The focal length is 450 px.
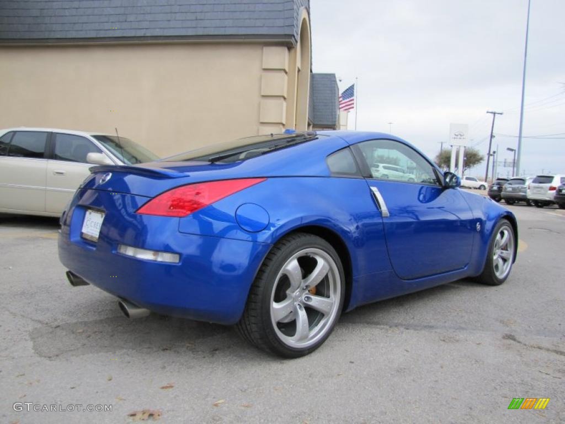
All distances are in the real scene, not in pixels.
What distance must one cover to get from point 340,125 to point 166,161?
82.7 ft

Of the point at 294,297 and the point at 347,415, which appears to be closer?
the point at 347,415

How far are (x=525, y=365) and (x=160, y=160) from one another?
8.91 ft

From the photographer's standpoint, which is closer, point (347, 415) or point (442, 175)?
point (347, 415)

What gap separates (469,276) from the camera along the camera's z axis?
4375 mm

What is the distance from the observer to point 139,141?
10.8m

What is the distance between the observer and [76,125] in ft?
36.3

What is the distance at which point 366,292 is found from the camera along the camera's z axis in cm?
298

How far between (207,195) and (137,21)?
963cm

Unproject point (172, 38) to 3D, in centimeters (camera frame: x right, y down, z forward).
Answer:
(-250, -397, 1020)

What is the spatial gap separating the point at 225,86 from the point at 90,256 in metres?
8.39

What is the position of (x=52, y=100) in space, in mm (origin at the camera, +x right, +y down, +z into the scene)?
(-5736, -2769, 11102)

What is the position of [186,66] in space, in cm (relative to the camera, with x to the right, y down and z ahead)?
(-225, -340, 1044)

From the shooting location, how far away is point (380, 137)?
11.2 ft

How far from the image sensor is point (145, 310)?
2.37m

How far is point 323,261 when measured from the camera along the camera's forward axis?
2689 millimetres

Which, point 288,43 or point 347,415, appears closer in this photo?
point 347,415

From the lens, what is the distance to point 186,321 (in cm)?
319

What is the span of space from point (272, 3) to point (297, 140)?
7.91 metres

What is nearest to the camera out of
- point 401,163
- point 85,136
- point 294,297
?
point 294,297

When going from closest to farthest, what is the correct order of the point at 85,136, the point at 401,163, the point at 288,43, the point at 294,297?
the point at 294,297 < the point at 401,163 < the point at 85,136 < the point at 288,43

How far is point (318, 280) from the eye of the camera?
2.68m

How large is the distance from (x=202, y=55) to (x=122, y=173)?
27.8 ft
